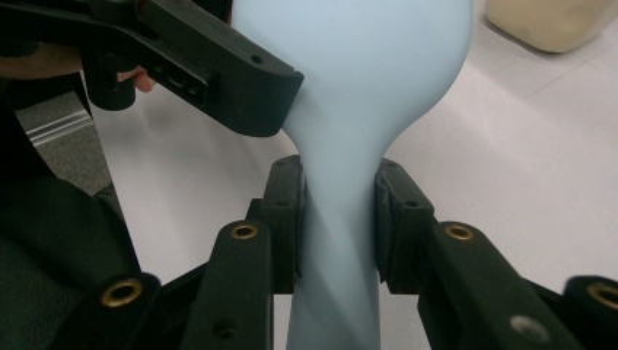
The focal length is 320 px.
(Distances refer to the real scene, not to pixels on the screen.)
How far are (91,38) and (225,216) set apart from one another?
0.132m

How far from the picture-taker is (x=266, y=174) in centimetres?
19.9

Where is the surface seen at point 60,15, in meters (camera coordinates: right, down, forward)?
(-0.054, -0.035, 0.068)

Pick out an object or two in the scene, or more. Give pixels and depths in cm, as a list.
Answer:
- handle (338, 239): 9.1 cm

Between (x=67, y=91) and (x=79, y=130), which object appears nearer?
(x=79, y=130)

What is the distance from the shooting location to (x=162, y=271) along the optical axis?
0.169 m

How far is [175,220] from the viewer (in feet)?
0.607

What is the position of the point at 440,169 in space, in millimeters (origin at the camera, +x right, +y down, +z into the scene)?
(82, -3, 196)

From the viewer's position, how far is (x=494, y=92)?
0.751 ft

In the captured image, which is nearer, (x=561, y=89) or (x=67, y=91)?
(x=561, y=89)

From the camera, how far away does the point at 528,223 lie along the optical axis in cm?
17.5

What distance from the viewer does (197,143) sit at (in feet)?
0.703

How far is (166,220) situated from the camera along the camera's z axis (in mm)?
185

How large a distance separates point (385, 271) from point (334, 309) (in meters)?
0.017

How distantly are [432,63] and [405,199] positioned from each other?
0.040 meters

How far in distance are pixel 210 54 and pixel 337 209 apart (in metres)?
0.053

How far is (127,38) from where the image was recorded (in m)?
0.068

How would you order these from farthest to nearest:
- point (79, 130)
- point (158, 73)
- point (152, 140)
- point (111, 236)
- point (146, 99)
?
point (79, 130), point (111, 236), point (146, 99), point (152, 140), point (158, 73)
